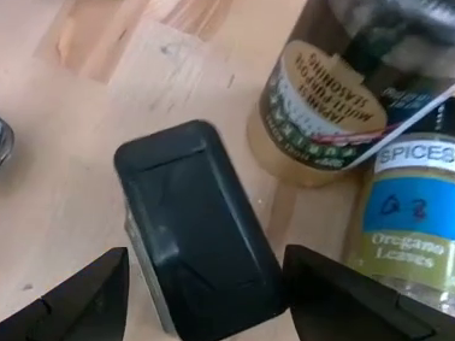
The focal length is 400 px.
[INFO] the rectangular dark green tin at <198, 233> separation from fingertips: 15 millimeters.
